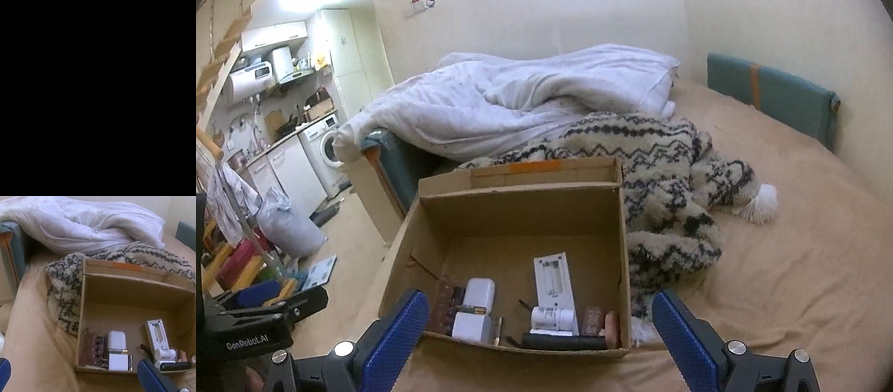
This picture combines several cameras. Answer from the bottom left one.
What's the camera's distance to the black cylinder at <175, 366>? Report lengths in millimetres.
263 millimetres
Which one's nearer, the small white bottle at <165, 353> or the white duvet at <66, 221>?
the small white bottle
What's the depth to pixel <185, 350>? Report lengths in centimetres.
32.9 centimetres
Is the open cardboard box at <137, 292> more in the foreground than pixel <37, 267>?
yes
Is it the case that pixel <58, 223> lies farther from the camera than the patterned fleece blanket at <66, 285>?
yes
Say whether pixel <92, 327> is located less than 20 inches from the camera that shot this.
yes
